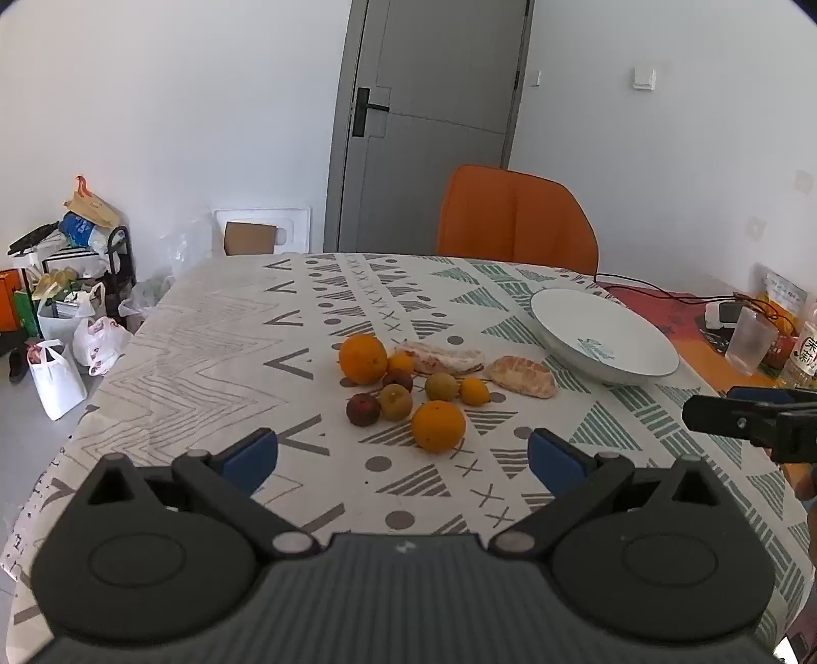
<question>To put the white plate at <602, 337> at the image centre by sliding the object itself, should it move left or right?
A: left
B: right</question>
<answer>A: left</answer>
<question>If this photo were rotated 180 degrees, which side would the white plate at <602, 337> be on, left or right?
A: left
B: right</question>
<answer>A: left</answer>
